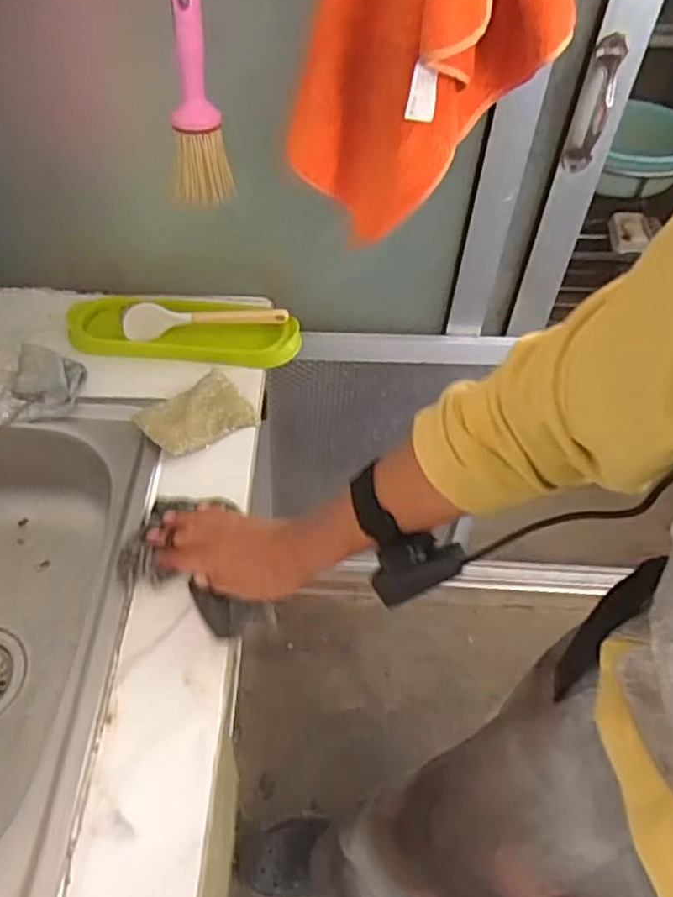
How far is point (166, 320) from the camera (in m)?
0.803
